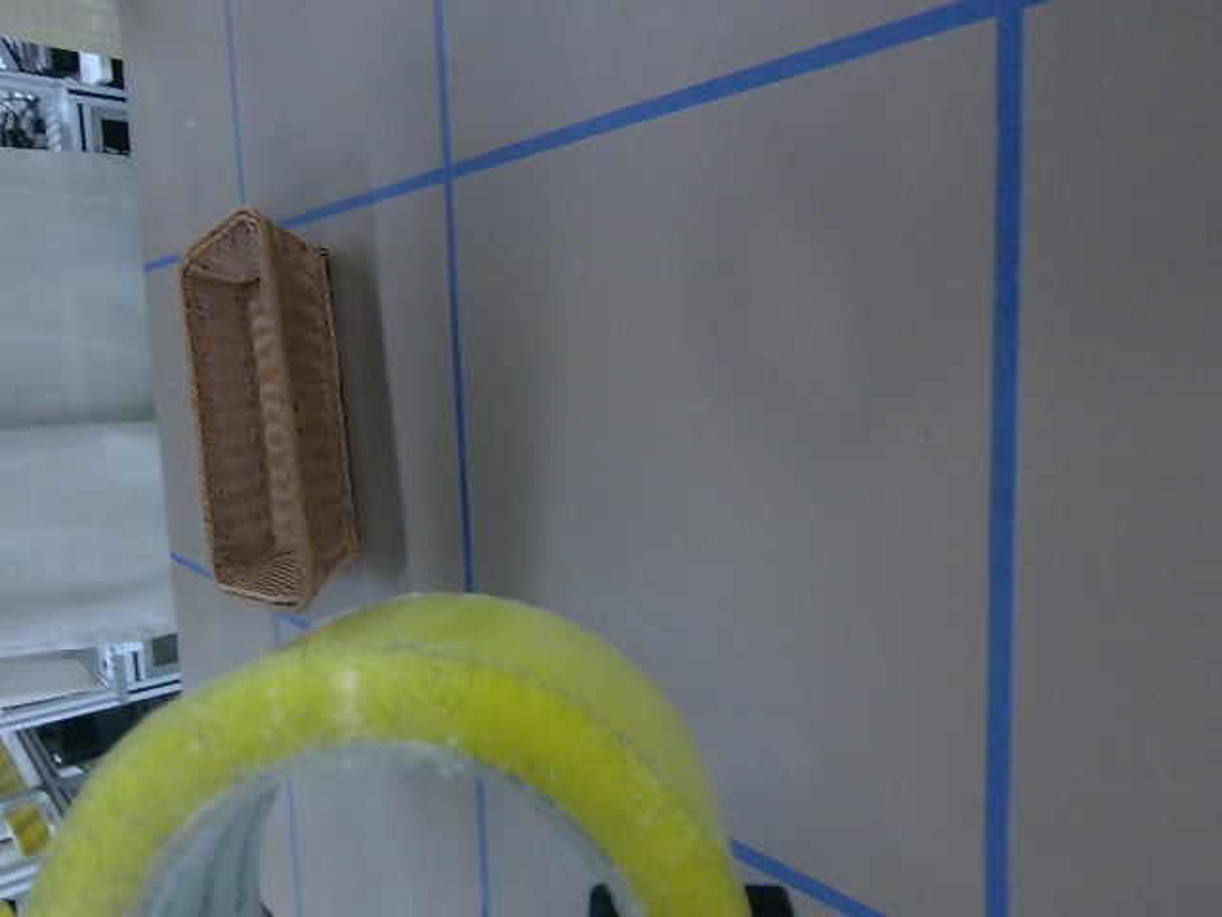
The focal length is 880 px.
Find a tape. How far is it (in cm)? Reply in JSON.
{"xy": [489, 682], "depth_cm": 12.2}
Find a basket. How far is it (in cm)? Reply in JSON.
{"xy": [291, 373], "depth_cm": 68.8}
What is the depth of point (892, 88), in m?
0.369
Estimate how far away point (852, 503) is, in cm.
40.8
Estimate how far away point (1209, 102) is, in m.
0.286
